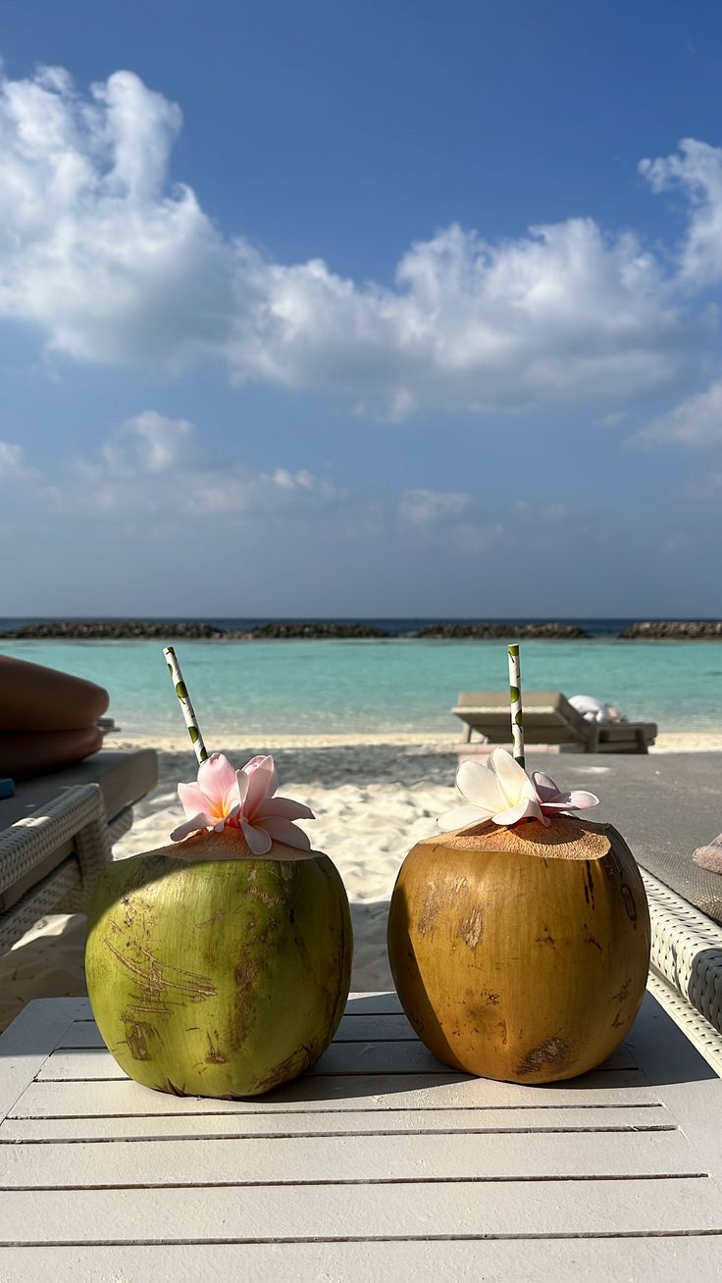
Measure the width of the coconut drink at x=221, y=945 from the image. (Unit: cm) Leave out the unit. 15.4
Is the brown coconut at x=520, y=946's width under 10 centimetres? No
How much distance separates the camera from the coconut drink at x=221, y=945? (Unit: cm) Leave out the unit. 65.6
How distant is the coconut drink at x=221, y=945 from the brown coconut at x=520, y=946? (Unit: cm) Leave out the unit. 17.2
